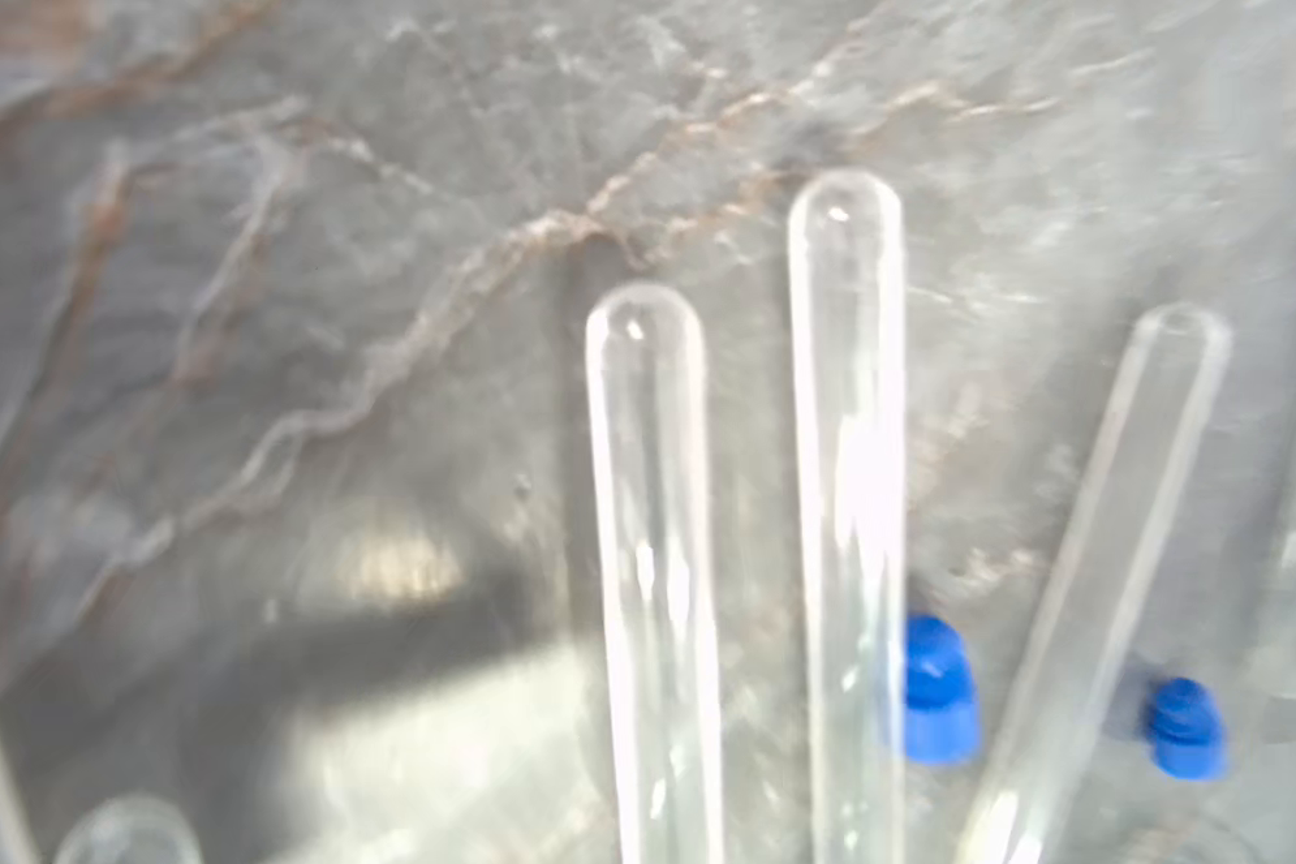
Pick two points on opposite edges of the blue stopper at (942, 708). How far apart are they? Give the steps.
Physical span ≈ 2.4 cm
Edges: (942, 620), (942, 764)
Span in the image = 764 − 620 = 144 px
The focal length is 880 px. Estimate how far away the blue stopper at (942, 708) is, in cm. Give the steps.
Depth = focal length × physical span / span in the image = 880 × 2.4 / 144 = 14.7 cm
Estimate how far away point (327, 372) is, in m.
0.090
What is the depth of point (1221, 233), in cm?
16.8
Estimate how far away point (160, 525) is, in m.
0.086
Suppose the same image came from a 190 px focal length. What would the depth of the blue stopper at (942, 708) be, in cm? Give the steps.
Depth = focal length × physical span / span in the image = 190 × 2.4 / 144 = 3.2 cm
